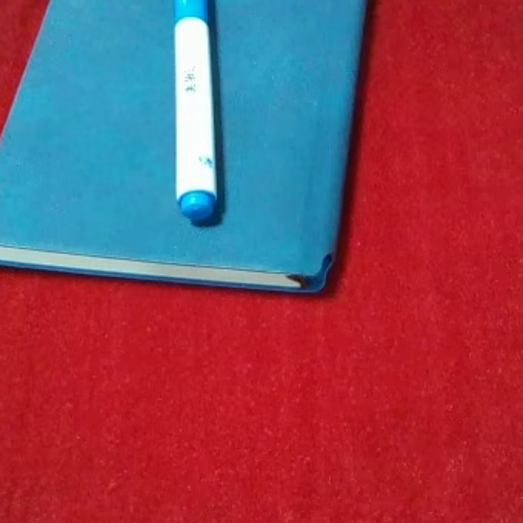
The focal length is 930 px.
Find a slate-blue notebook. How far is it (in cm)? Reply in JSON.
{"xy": [76, 197], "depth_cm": 39.1}
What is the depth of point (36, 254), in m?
0.381
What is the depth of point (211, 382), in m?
0.363
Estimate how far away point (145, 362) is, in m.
0.369
